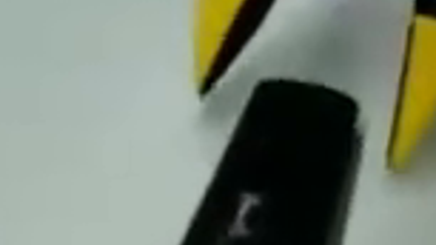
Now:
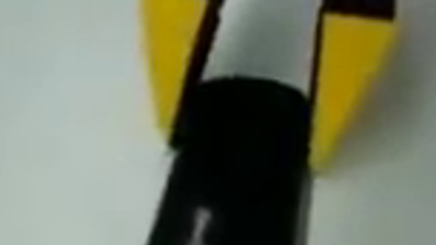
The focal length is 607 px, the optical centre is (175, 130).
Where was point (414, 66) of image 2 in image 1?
out of view
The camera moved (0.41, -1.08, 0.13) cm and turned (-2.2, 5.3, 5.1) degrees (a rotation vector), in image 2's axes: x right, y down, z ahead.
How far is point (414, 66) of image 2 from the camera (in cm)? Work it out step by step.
Match in image 1: out of view, so can't triangulate
Estimated depth ≈ 23.1 cm
